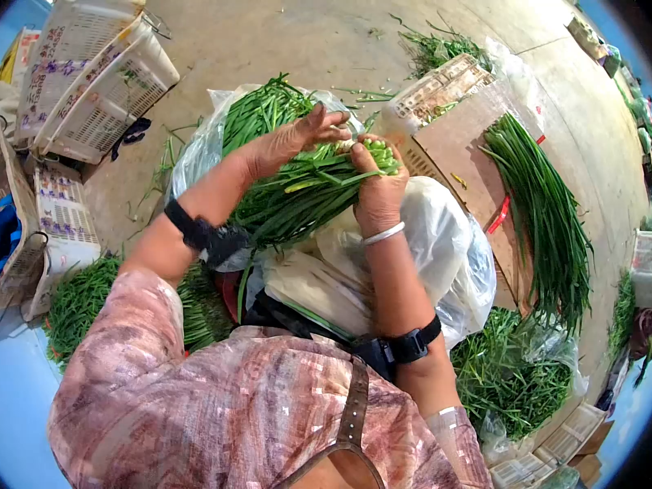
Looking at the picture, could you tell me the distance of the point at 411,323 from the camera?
27.2 centimetres

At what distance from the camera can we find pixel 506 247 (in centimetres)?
41.7

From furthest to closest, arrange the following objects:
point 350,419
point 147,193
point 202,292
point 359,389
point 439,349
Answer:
point 147,193, point 202,292, point 439,349, point 359,389, point 350,419

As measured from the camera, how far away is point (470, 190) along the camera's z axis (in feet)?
1.378

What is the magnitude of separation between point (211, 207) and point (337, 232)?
0.631 ft

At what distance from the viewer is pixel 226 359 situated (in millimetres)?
183

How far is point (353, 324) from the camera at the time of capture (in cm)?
33.1

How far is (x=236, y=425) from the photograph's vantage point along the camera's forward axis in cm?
13.0

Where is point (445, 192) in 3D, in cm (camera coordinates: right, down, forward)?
(18.3, -7.8, 34.3)

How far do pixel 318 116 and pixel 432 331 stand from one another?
275mm

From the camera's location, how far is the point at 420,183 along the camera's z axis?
342 mm

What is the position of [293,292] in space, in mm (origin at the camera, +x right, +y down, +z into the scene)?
(-45, 68, 351)

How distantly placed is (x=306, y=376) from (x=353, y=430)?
0.214 feet

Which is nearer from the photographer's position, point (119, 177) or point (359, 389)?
point (359, 389)

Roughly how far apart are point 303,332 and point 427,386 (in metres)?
0.182

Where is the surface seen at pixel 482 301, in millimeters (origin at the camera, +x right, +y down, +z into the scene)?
(257, 91, 342)

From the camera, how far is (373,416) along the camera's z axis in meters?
0.177

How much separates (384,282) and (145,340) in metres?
0.259

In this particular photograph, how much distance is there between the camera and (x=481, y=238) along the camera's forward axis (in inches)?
15.03

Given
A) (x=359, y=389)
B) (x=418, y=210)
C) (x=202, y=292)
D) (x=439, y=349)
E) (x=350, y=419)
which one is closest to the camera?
(x=350, y=419)

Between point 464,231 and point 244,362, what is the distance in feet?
1.084

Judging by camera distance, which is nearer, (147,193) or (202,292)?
(202,292)

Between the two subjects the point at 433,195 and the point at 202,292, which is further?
the point at 202,292
